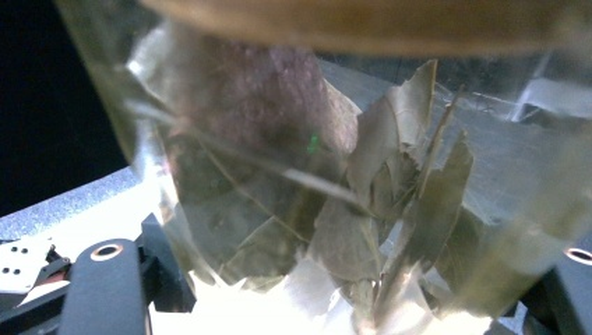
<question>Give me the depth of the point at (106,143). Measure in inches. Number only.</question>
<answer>43.7</answer>
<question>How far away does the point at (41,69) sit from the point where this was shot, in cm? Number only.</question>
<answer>87.5</answer>
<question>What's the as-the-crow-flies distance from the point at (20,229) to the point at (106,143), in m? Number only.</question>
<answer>0.414</answer>
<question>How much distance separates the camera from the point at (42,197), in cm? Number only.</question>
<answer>105.6</answer>
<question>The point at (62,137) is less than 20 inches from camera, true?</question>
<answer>No.</answer>
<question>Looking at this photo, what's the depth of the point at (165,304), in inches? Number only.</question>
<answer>2.9</answer>
